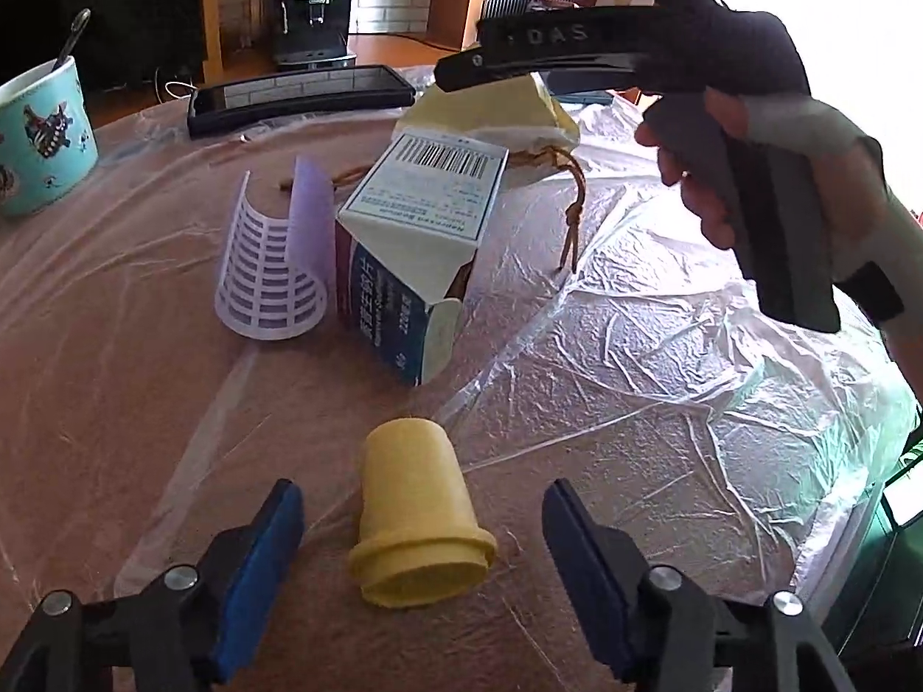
How broad is the small yellow plastic cup? Answer in cm. Just the number. 2.8
